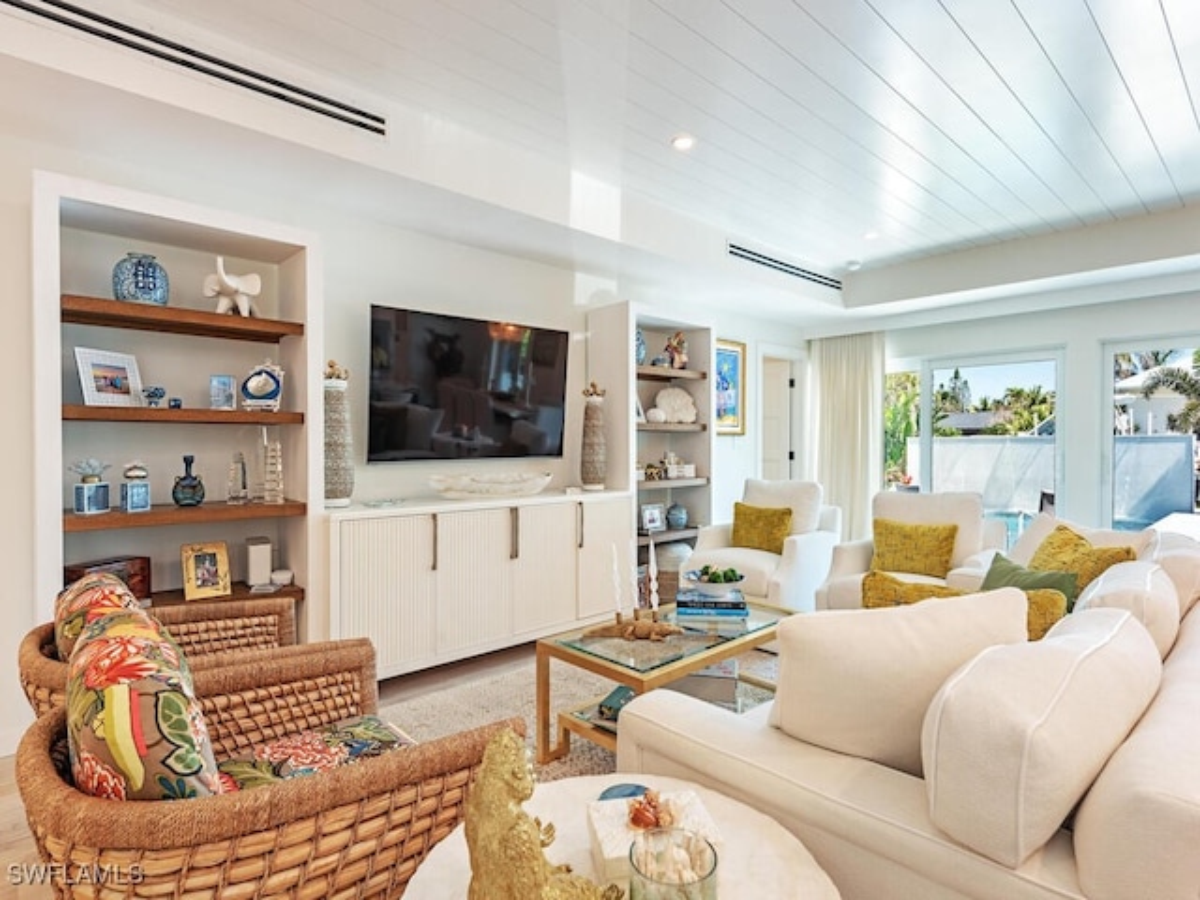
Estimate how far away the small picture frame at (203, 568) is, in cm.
279.3
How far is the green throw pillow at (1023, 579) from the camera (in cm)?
218.6
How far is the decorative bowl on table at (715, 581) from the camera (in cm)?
288.9
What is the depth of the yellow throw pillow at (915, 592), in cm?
194.3
